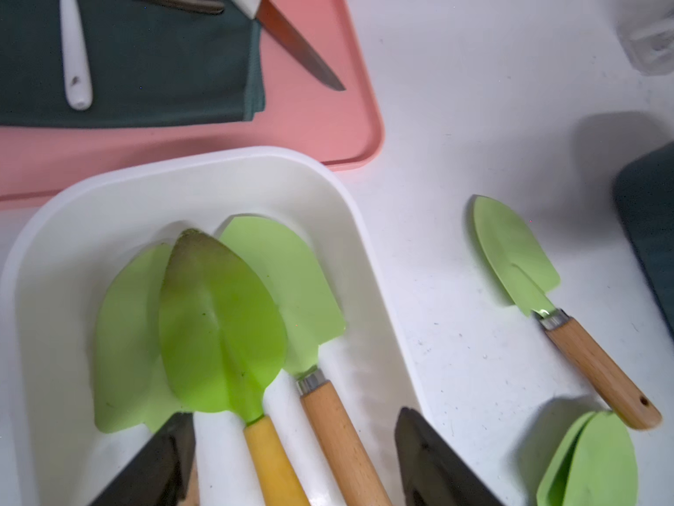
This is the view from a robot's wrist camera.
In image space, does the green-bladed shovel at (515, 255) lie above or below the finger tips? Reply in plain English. In the picture, the green-bladed shovel at (515, 255) is above the finger tips.
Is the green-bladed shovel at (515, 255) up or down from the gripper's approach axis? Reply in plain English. Go down.
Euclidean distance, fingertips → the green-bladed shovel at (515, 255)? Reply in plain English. roughly 10.1 in
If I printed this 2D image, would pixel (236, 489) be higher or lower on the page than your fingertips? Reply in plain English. Pixel (236, 489) is lower in the 2D image.
